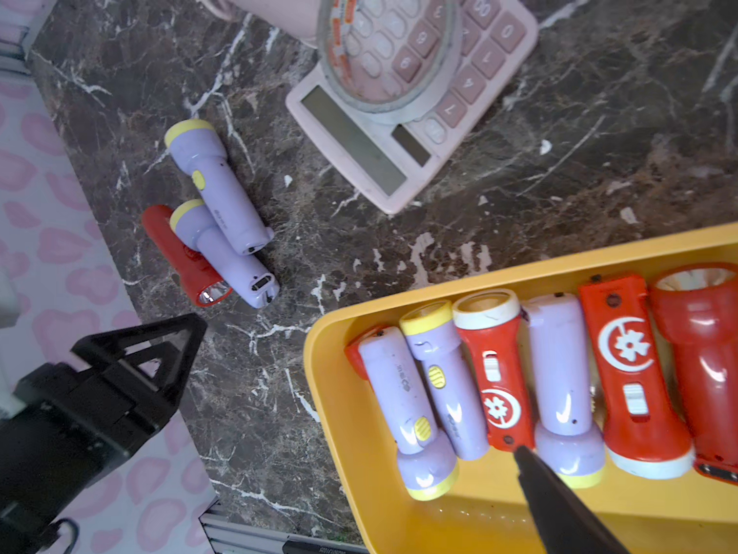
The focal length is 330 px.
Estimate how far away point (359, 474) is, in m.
0.273
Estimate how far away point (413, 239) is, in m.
0.279
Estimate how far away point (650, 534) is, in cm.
23.2
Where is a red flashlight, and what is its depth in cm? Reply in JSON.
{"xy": [703, 300], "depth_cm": 16.9}
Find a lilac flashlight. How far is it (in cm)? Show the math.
Pixel: (192, 141)
Edges: (201, 196), (235, 176)
Span in pixels = sqrt((235 - 201)^2 + (196 - 176)^2) = 39 px
Real span: about 3.6 cm
Depth = focal length * real span / span in pixels = 330 * 3.6 / 39 = 30.5 cm
